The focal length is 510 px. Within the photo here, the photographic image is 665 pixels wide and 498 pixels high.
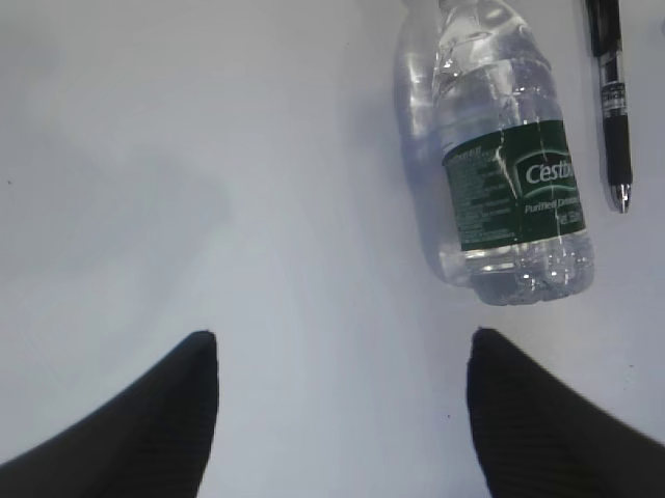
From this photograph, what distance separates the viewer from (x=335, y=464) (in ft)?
0.959

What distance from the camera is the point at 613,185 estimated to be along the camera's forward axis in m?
0.290

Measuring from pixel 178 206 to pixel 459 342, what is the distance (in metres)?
0.179

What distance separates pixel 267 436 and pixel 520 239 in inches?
6.93

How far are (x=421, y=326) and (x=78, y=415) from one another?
201 millimetres

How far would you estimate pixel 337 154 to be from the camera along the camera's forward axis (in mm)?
294

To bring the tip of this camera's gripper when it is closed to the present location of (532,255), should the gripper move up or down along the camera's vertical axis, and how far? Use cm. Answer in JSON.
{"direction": "up", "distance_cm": 2.1}

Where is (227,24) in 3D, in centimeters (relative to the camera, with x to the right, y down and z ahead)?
(-6.0, -11.9, 29.4)

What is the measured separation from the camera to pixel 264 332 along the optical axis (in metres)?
0.292

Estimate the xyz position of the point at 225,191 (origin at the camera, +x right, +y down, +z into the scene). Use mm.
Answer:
(-61, -23, 293)

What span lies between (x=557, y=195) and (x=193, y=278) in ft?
0.643

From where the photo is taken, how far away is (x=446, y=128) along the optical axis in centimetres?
26.1

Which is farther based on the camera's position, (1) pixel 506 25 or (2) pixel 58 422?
(2) pixel 58 422

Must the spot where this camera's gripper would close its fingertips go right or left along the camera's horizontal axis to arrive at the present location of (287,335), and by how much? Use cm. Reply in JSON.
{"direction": "left", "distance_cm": 2.8}

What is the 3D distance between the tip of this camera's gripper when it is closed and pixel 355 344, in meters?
0.176

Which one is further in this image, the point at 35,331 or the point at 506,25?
the point at 35,331

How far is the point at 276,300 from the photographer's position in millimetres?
293

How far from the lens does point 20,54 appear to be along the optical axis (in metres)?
0.292

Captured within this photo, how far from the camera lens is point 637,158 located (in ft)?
0.968

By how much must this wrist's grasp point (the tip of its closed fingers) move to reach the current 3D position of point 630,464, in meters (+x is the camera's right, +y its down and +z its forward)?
(0.037, -0.001, -0.053)

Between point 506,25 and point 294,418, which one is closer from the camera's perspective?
point 506,25

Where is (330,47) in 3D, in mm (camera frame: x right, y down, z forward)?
(-1, -106, 294)

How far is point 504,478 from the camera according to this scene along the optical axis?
9.8cm

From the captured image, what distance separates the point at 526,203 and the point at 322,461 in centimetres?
18.1

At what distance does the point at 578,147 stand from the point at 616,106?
2.9 centimetres
